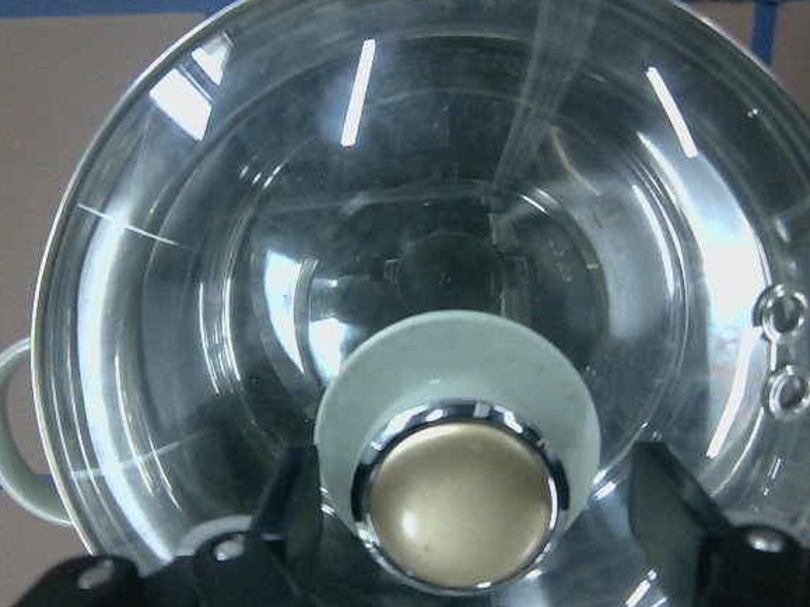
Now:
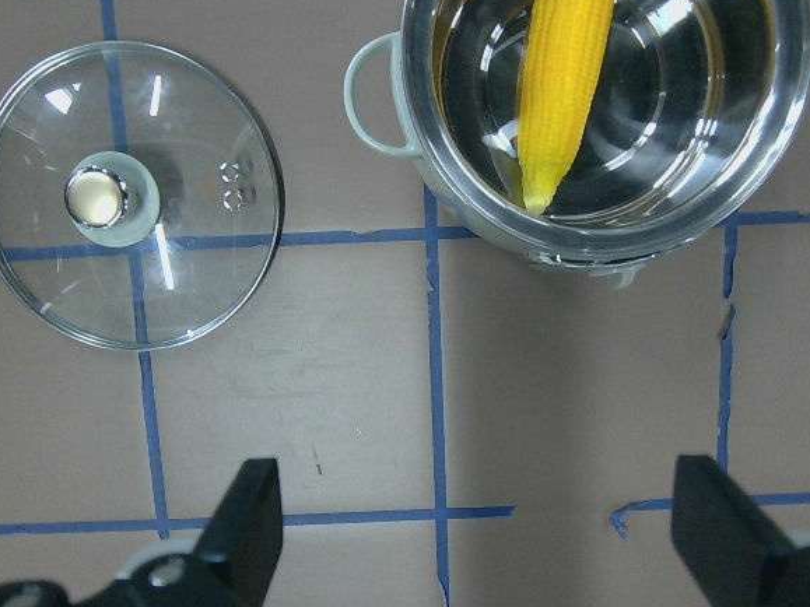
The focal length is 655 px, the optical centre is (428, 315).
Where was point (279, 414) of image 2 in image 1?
out of view
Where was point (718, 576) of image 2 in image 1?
on the gripper
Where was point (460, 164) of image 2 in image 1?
hidden
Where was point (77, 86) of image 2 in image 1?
out of view
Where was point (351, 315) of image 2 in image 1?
hidden
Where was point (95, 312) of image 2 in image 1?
out of view
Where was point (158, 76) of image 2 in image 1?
out of view
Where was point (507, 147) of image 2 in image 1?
hidden
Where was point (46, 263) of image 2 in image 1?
out of view
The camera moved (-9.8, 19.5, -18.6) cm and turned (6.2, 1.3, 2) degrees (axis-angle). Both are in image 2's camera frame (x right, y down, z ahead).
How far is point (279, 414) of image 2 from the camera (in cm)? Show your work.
Same point in image 1: out of view, so can't triangulate
Estimated depth ≈ 54.9 cm
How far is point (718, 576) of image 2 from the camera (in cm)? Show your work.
Same point in image 1: it moves with the camera, so can't triangulate
Estimated depth ≈ 12.2 cm
